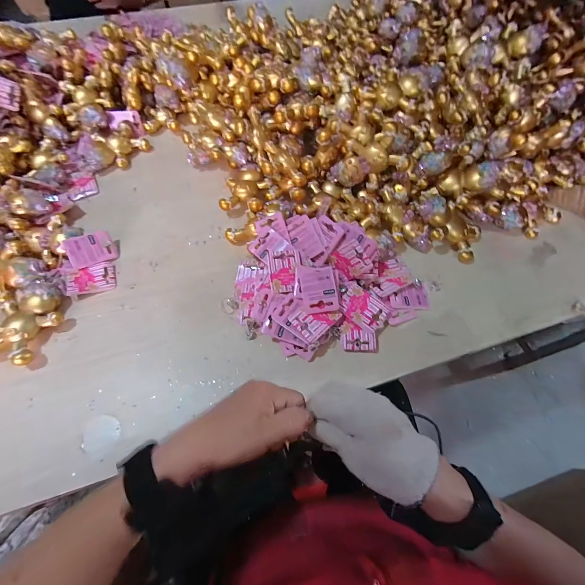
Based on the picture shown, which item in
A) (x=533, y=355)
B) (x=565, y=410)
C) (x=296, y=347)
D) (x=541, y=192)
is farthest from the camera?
(x=565, y=410)

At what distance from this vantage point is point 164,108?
1.983ft

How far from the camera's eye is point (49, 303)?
40.8 cm

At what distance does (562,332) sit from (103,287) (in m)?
1.395

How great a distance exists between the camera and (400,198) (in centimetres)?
49.2

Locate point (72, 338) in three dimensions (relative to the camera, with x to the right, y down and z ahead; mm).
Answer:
(-302, 63, 407)

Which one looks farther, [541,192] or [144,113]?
[144,113]

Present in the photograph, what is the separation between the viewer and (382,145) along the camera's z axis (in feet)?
1.474

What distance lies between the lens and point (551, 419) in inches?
52.85

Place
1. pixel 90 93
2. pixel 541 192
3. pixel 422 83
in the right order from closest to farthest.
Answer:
pixel 422 83
pixel 541 192
pixel 90 93

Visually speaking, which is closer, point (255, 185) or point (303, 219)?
point (303, 219)

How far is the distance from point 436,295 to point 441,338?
0.211 ft

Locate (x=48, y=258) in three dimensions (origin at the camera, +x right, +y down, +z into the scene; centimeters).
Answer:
(-37.1, -5.2, 45.0)

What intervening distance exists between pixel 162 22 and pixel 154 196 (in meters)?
0.718

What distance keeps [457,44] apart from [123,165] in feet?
2.253

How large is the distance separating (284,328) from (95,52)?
75.3cm

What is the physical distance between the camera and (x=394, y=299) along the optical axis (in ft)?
1.413

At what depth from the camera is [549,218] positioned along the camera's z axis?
0.525m

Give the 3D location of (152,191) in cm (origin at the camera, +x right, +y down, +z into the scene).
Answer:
(-25.6, -18.6, 54.1)

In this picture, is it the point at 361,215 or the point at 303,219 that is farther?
the point at 361,215

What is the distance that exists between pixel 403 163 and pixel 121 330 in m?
0.478

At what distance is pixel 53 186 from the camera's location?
0.521 m

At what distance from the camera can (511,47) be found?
0.546 meters
